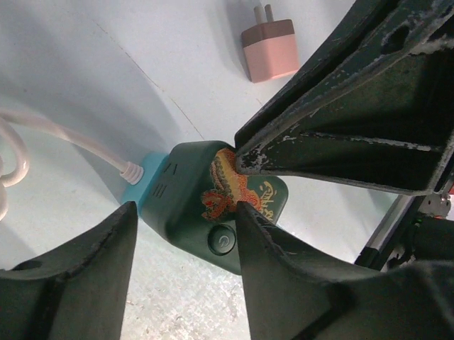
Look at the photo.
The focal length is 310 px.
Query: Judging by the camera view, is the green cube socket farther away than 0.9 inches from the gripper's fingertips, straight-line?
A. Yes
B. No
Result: B
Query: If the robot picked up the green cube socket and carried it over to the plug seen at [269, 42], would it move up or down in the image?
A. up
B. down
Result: A
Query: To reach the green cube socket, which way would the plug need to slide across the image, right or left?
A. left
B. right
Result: A
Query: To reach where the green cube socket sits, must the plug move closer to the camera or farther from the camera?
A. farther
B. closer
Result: B
